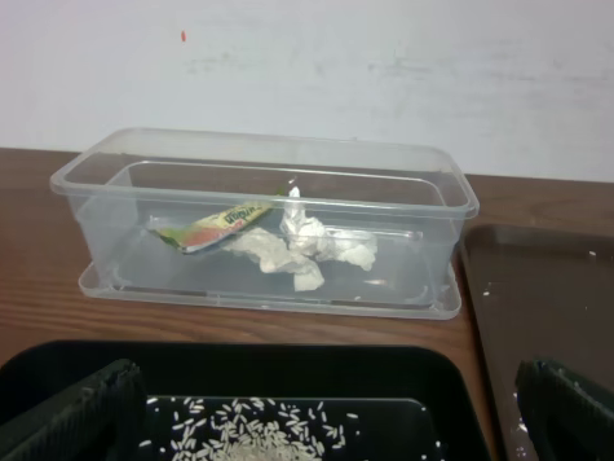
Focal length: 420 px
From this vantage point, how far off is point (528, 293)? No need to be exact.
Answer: 376 millimeters.
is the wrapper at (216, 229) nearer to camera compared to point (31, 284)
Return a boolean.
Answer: True
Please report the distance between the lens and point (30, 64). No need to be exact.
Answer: 586 millimeters.
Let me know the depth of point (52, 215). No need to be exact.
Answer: 483 millimeters.
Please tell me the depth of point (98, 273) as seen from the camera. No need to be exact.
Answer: 370 millimeters.
